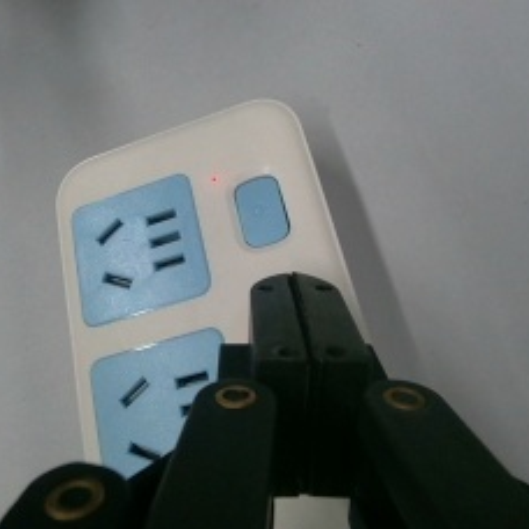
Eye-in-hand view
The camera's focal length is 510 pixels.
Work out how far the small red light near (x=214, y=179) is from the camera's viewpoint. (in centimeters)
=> 12.9 centimeters.
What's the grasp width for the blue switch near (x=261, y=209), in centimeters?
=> 1.2 centimeters.
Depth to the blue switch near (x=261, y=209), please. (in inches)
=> 4.9 inches.
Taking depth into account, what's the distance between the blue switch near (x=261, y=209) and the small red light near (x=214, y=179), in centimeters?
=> 1.5 centimeters.
